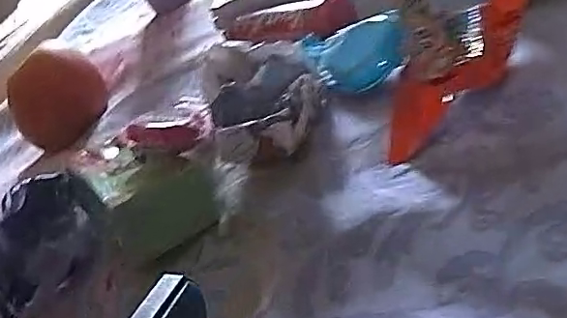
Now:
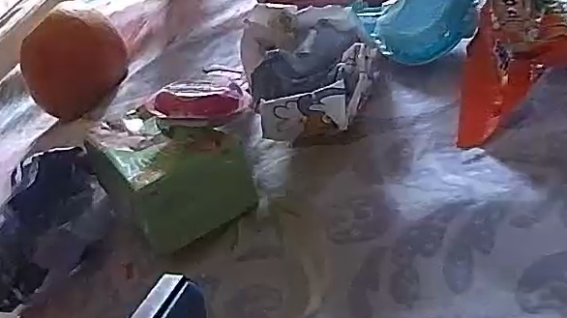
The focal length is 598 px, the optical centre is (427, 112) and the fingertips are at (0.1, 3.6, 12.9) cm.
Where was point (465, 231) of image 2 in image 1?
[390, 236]
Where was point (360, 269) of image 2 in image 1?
[302, 272]
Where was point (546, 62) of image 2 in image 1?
[455, 87]
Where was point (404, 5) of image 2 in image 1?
[346, 38]
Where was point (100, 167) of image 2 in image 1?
[80, 192]
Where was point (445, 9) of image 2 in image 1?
[381, 41]
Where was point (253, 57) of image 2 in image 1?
[213, 90]
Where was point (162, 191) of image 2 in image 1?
[134, 210]
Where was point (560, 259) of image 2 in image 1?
[469, 258]
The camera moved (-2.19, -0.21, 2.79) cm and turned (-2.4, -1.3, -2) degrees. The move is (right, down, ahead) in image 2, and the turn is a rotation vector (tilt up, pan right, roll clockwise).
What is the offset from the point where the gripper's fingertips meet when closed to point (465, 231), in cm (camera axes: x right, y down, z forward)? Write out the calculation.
Same point in image 1: (390, 236)
Lens distortion: small
Without the rotation = (390, 236) rotated by (2.4, 1.3, 2) degrees = (400, 209)
Disparity in x = 400 - 465 = -65 px
Pixels from centre = 400 - 427 = -27 px
Depth = (focal length * move right - pixels from centre * move ahead) / disparity = (598 * (-2.19) - (-27) * 2.79) / (-65) = (-1309.62 - (-75.33)) / (-65) = -1234.29 / (-65) = 19.0 cm
Right of the camera = (x - centre x) * depth / focal length = (465 - 427) * 19.0 / 598 = 1.2 cm
Down from the camera = (y - centre y) * depth / focal length = (231 - 112) * 19.0 / 598 = 3.8 cm
Offset = (right, down, depth) - fingertips = (1.2, 3.8, 19.0) - (0.1, 3.6, 12.9) = (1.1, 0.2, 6.1) cm
Between the fingers? no
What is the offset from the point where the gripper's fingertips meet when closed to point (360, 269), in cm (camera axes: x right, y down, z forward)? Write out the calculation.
Same point in image 1: (302, 272)
Lens distortion: too large to triangulate
Depth ~ 19.0 cm
Right of the camera = (x - centre x) * depth / focal length = (360 - 427) * 19.0 / 598 = -2.1 cm
Down from the camera = (y - centre y) * depth / focal length = (269 - 112) * 19.0 / 598 = 5.0 cm
Offset = (right, down, depth) - fingertips = (-2.1, 5.0, 19.0) - (0.1, 3.6, 12.9) = (-2.2, 1.4, 6.1) cm
Between the fingers? no
